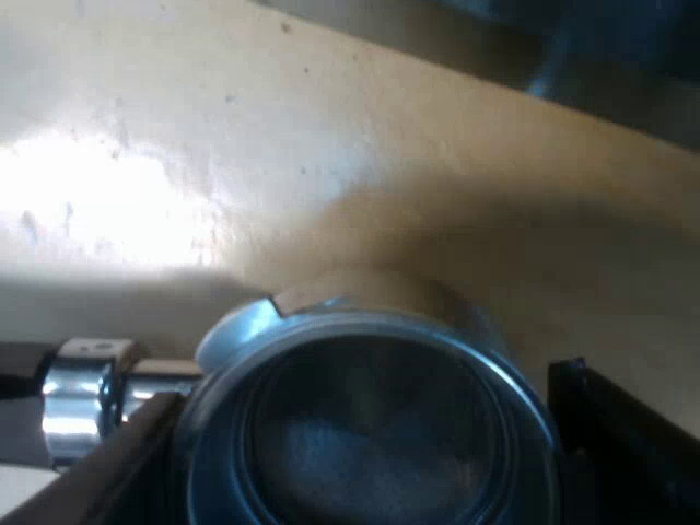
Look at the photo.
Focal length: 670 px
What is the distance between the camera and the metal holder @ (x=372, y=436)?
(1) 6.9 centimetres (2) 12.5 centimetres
(2) 12.5 centimetres

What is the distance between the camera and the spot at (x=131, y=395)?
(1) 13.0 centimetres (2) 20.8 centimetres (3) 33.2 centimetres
(1) 13.0 centimetres

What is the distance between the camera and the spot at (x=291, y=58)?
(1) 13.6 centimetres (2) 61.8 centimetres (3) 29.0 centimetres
(1) 13.6 centimetres

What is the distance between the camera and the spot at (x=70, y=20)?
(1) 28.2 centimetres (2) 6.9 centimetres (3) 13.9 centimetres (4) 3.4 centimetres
(3) 13.9 centimetres

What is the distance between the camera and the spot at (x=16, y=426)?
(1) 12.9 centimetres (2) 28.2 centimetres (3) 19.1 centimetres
(1) 12.9 centimetres

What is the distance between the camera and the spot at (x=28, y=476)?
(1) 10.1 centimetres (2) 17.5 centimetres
(2) 17.5 centimetres

